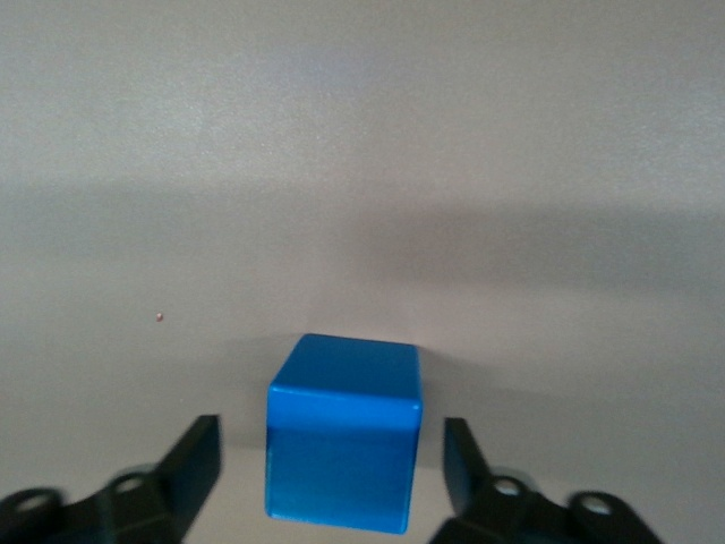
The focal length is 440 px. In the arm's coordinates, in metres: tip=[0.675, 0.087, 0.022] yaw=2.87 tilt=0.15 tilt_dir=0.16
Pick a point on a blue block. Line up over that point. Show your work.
Blue block: at (343, 431)
Spot straight below the gripper: (336, 433)
Offset right in the picture ≈ 0.008 m
Offset up in the picture ≈ 0.017 m
Picture right, in the arm's axes = (cos(yaw), sin(yaw)) = (cos(2.87), sin(2.87)) = (-0.963, 0.268)
Picture up, in the arm's axes = (-sin(yaw), cos(yaw)) = (-0.268, -0.963)
Move = offset right × picture right + offset up × picture up = 0.008 × (-0.963, 0.268) + 0.017 × (-0.268, -0.963) = (-0.012, -0.014) m
Goal = tip + move = (0.675, 0.087) + (-0.012, -0.014) = (0.663, 0.073) m
Distance to move = √((-0.012)² + (-0.014)²) = 0.018 m
Lined up to begin with (within 0.02 m)? 0.018 < 0.02, so yes
